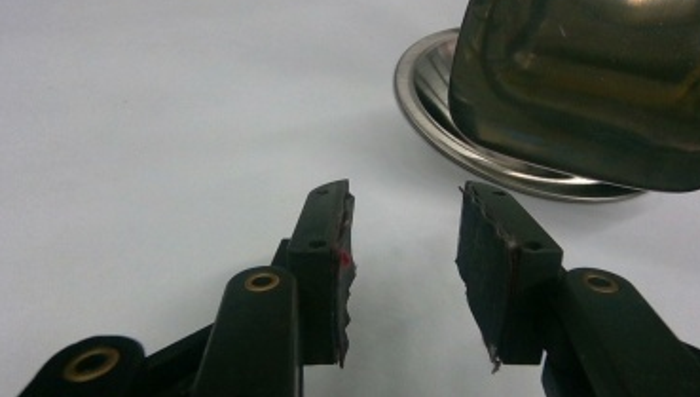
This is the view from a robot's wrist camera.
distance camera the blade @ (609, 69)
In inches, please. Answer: around 5.0 in
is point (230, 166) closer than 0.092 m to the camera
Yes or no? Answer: no
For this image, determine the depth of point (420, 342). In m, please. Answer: around 0.127 m
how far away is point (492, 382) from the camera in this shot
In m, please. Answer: around 0.120 m
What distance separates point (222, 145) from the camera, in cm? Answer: around 18.0 cm
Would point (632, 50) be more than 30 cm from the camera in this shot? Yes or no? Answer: no
